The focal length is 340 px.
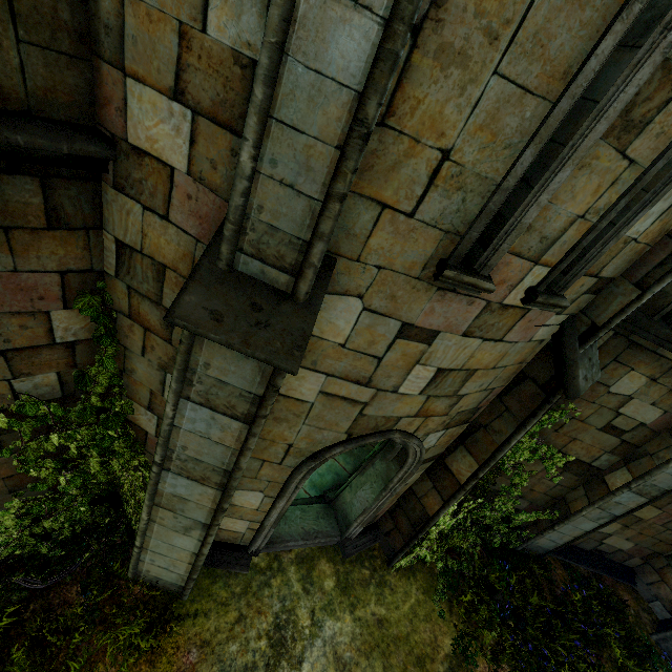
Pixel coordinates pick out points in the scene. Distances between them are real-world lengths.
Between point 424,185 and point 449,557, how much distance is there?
785 centimetres

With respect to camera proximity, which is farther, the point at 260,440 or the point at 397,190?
the point at 260,440

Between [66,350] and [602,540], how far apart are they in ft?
39.0

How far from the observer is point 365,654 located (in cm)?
580

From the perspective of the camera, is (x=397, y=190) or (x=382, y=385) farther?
(x=382, y=385)

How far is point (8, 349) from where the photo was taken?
3.39 meters

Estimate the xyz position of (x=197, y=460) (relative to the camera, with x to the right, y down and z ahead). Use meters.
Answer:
(-1.44, 1.30, 3.51)

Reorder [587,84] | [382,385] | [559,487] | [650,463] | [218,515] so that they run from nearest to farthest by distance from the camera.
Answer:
[587,84]
[382,385]
[218,515]
[650,463]
[559,487]

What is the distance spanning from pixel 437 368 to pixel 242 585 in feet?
17.7

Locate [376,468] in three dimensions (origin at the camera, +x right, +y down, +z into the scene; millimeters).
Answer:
(698, 2293, 5801)

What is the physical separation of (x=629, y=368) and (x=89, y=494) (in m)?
9.07

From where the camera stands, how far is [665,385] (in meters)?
5.84

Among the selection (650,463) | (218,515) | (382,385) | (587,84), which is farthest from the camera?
(650,463)

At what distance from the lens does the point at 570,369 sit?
3.89 m

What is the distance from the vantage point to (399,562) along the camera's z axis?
6648 millimetres

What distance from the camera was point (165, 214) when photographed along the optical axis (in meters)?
2.83

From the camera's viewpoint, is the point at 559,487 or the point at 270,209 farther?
the point at 559,487

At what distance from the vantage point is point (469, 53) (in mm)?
1842

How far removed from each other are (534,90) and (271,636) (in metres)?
7.65

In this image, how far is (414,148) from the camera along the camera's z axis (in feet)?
7.07

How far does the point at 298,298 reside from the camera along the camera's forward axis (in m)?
2.55

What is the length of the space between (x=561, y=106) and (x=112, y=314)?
427cm

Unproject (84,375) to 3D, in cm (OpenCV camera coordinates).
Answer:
(-298, 47, 398)
